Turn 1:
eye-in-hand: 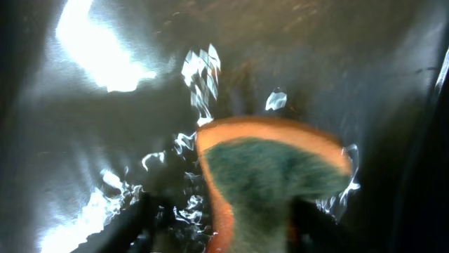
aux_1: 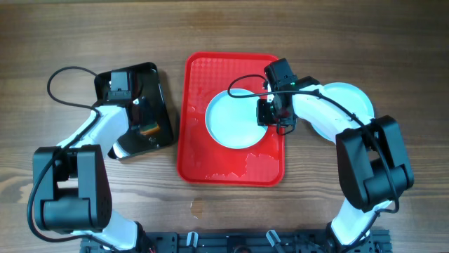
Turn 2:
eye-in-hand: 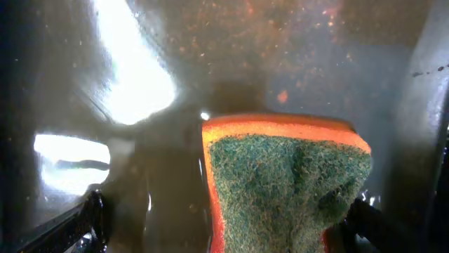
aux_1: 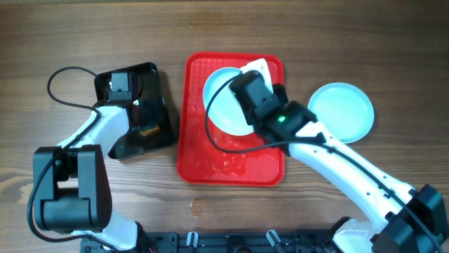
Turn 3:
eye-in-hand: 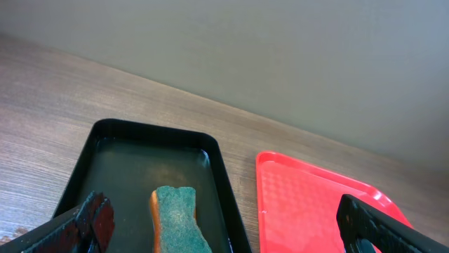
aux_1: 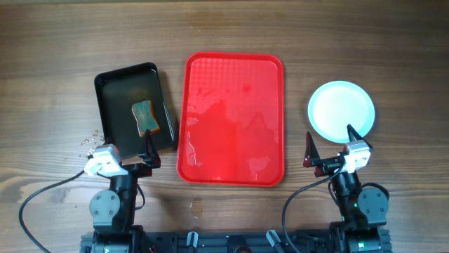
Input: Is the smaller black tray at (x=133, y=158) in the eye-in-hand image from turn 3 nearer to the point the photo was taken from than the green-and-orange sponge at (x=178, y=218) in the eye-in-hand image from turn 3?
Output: No.
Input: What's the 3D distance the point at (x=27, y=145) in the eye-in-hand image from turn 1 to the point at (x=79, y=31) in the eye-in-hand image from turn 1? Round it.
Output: About 5 cm.
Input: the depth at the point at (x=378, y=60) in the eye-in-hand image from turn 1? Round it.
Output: About 10 cm.
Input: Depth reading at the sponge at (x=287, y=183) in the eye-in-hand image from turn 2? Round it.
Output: About 9 cm.
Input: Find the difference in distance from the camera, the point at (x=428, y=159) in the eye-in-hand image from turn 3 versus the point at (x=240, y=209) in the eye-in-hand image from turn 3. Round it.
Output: About 40 cm.
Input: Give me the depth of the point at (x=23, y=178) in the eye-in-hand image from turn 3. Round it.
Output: About 26 cm.
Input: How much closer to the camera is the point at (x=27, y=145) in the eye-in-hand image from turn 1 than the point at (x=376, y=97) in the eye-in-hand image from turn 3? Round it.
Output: 53 cm.
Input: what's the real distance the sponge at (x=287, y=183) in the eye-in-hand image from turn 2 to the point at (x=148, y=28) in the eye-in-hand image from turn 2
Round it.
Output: About 8 cm.
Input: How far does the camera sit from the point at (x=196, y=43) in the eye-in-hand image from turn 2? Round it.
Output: About 9 cm.
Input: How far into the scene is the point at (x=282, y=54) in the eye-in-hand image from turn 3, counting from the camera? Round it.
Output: About 56 cm.
